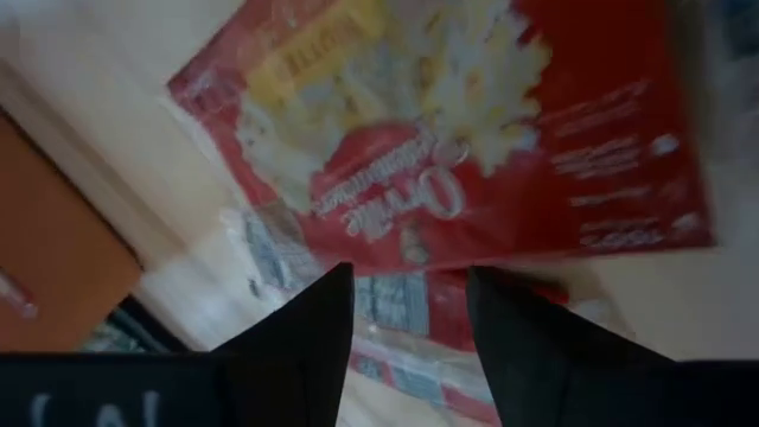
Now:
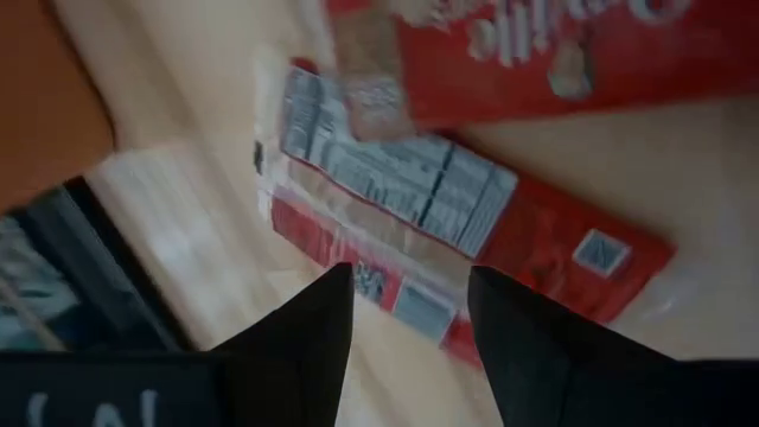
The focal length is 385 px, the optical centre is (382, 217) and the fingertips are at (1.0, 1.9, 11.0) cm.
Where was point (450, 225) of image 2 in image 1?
[397, 316]
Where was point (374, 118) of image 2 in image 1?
[303, 270]
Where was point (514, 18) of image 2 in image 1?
[363, 213]
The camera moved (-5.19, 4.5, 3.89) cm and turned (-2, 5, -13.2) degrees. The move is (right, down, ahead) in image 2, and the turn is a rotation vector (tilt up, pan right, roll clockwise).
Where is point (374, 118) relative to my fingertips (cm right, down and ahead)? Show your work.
In image 1: (303, 270)
Lens distortion: small
With the camera's turn undone = (303, 270) rotated by (2, -5, 13.2) degrees = (259, 234)
Disparity in y = 234 - 118 = 116 px
Pixels from centre = 234 - 217 = 17 px
Depth = (focal length * move down - pixels from centre * move ahead) / disparity = (385 * 4.5 - 17 * 3.89) / 116 = (1732.5 - 66.13) / 116 = 1666.37 / 116 = 14.4 cm
Right of the camera = (x - centre x) * depth / focal length = (374 - 382) * 14.4 / 385 = -0.3 cm
Down from the camera = (y - centre y) * depth / focal length = (118 - 217) * 14.4 / 385 = -3.7 cm
From the fingertips = (right, down, depth) - fingertips = (-0.3, -3.7, 14.4) - (1.0, 1.9, 11.0) = (-1.3, -5.6, 3.4) cm
Is that point where the fingertips would close? no
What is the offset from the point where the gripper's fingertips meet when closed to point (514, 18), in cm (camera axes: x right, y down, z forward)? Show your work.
In image 1: (363, 213)
Lens distortion: small
With the camera's turn undone = (363, 213) rotated by (2, -5, 13.2) degrees = (332, 191)
Disparity in x = 332 - 514 = -182 px
Pixels from centre = 332 - 382 = -50 px
Depth = (focal length * move right - pixels from centre * move ahead) / disparity = (385 * (-5.19) - (-50) * 3.89) / (-182) = (-1998.15 - (-194.5)) / (-182) = -1803.65 / (-182) = 9.9 cm
Right of the camera = (x - centre x) * depth / focal length = (514 - 382) * 9.9 / 385 = 3.4 cm
Down from the camera = (y - centre y) * depth / focal length = (18 - 217) * 9.9 / 385 = -5.1 cm
From the fingertips = (right, down, depth) - fingertips = (3.4, -5.1, 9.9) - (1.0, 1.9, 11.0) = (2.4, -7.0, -1.1) cm
Is that point where the fingertips would close? no
